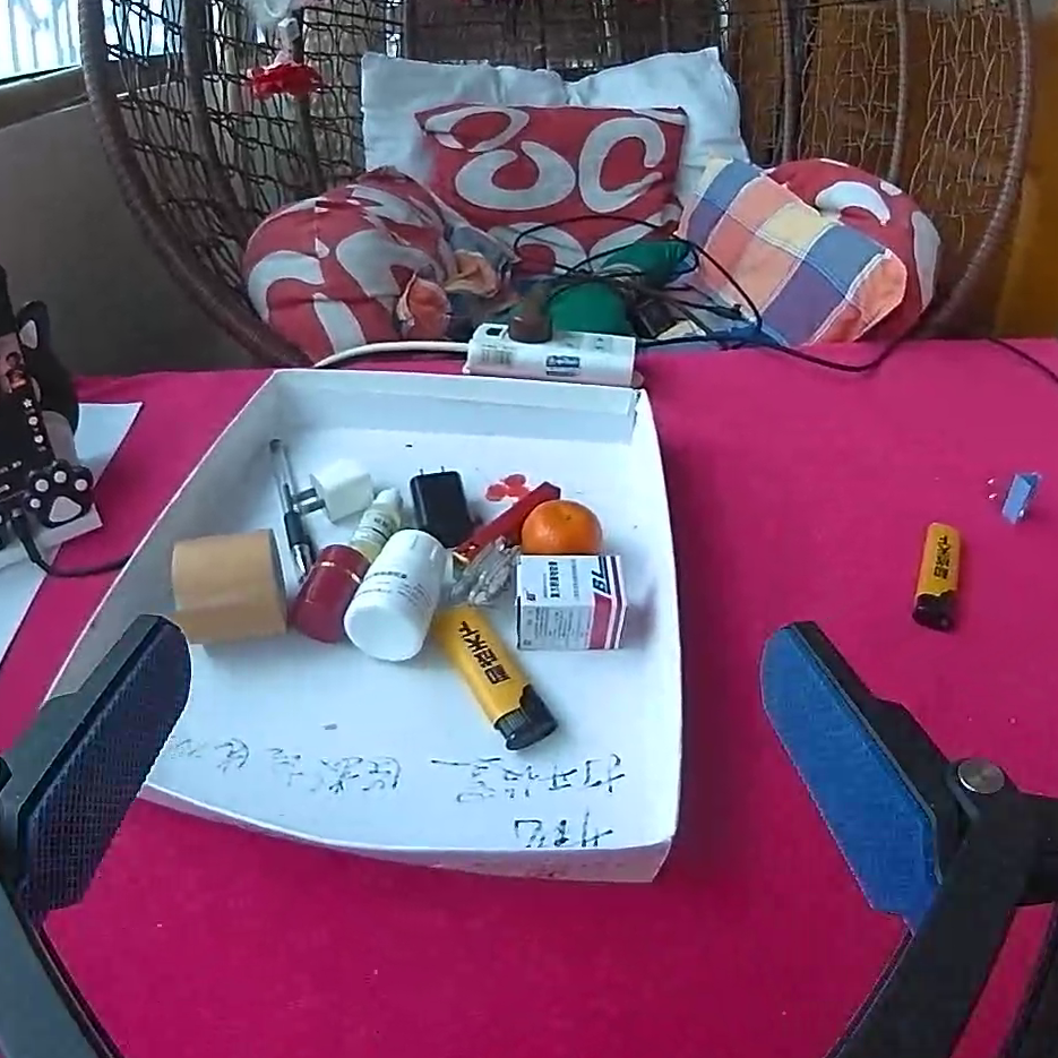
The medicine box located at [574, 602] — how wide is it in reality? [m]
0.051 m
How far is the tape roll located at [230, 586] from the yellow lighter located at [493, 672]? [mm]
~128 mm
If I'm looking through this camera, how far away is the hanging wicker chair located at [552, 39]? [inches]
Its depth is about 36.2 in.
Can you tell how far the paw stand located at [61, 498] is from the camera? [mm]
It's 376 mm away.
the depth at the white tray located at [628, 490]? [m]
Roughly 0.419 m.
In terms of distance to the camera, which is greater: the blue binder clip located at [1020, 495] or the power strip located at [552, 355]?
Farther: the power strip
